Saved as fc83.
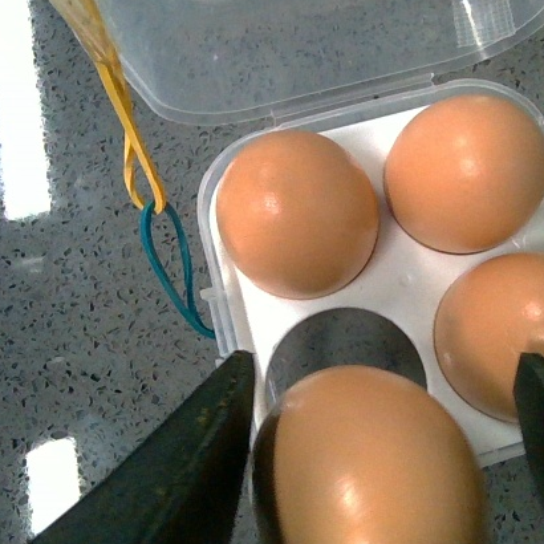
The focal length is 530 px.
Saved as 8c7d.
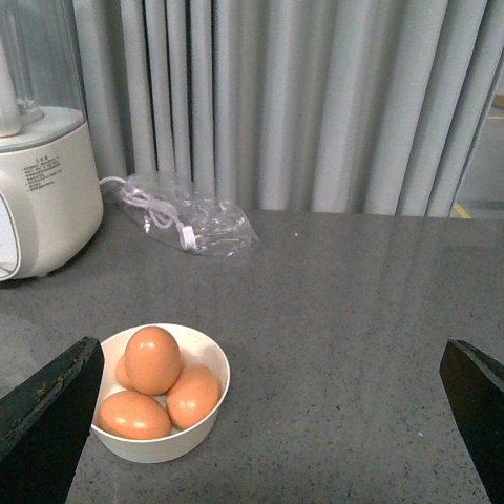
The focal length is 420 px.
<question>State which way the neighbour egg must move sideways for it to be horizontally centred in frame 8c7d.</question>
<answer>right</answer>
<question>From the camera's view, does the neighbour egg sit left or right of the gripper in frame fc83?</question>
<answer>right</answer>
